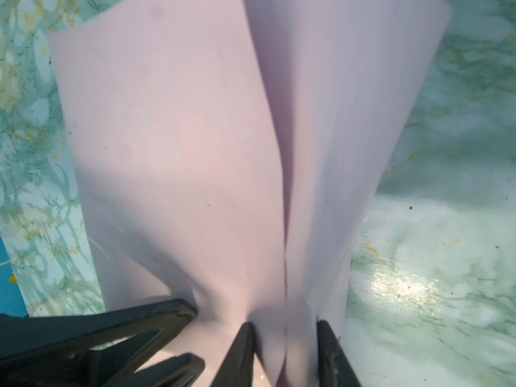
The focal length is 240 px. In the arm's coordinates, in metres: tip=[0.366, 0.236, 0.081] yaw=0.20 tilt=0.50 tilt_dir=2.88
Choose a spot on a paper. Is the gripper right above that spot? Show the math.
Paper: pixel (201, 180)
Where the gripper would land: (280, 334)
Gap right in the picture ≈ -0.024 m
Gap up in the picture ≈ 0.057 m
Picture right, in the arm's axes = (cos(yaw), sin(yaw)) = (cos(0.20), sin(0.20)) = (0.980, 0.199)
Picture up, in the arm's axes = (-sin(yaw), cos(yaw)) = (-0.199, 0.980)
Move = gap right × picture right + gap up × picture up = -0.024 × (0.980, 0.199) + 0.057 × (-0.199, 0.980) = (-0.035, 0.051) m
New position = tip + move = (0.366, 0.236) + (-0.035, 0.051) = (0.331, 0.287) m
Length of the move = √((-0.035)² + 0.051²) = 0.062 m
Lined up (within 0.02 m)? 0.062 ≥ 0.02, so no
